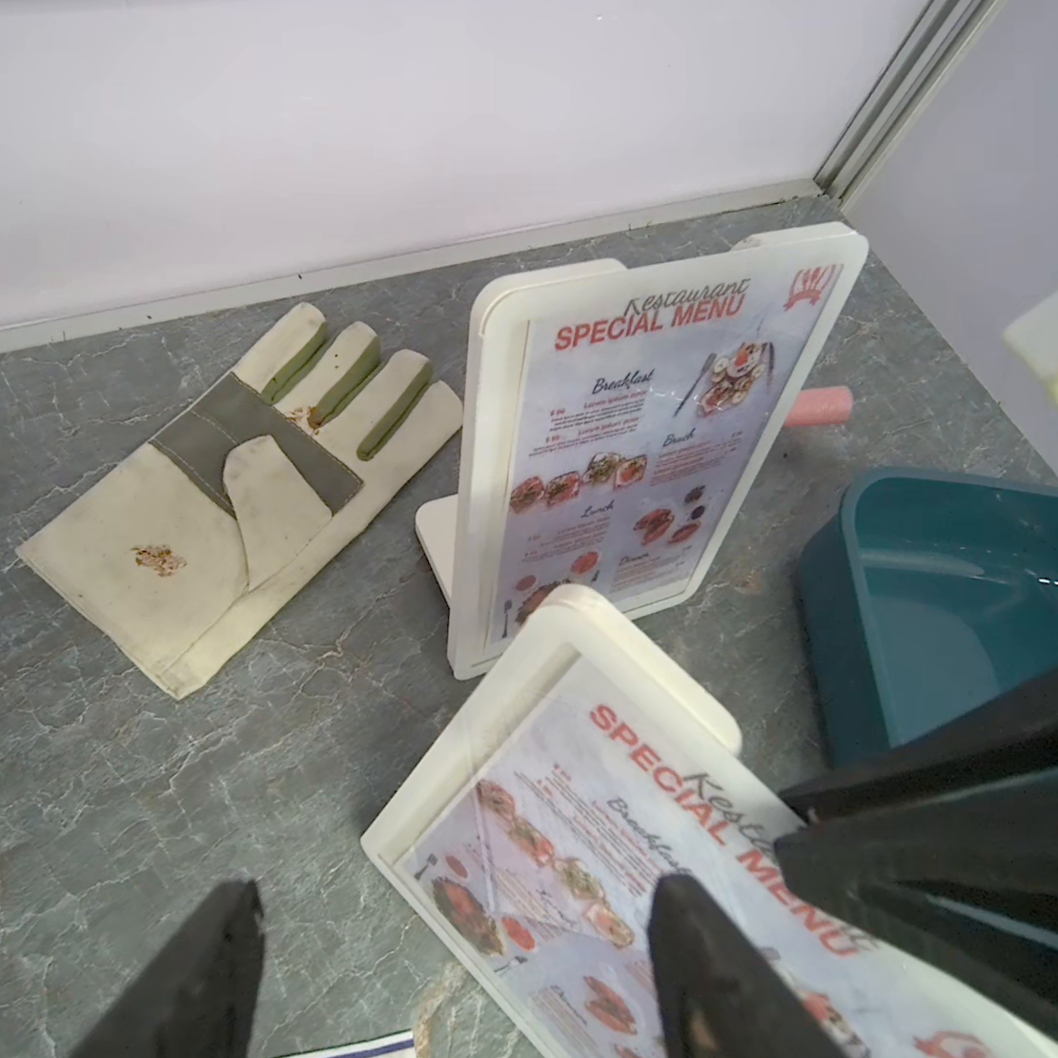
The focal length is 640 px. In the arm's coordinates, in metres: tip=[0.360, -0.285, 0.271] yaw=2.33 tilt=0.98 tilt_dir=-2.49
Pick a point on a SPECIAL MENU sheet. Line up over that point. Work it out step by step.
SPECIAL MENU sheet: pixel (588, 849)
Where the gripper would land: (360, 926)
Offset right in the picture ≈ 0.058 m
Offset up in the picture ≈ 0.017 m
Picture right, in the arm's axes = (cos(yaw), sin(yaw)) = (cos(2.33), sin(2.33)) = (-0.688, 0.725)
Picture up, in the arm's axes = (-sin(yaw), cos(yaw)) = (-0.725, -0.688)
Move = offset right × picture right + offset up × picture up = 0.058 × (-0.688, 0.725) + 0.017 × (-0.725, -0.688) = (-0.052, 0.030) m
Target = tip + move = (0.360, -0.285) + (-0.052, 0.030) = (0.308, -0.255) m
Length of the move = √((-0.052)² + 0.030²) = 0.060 m
Lined up to begin with (within 0.02 m)? 0.060 ≥ 0.02, so no
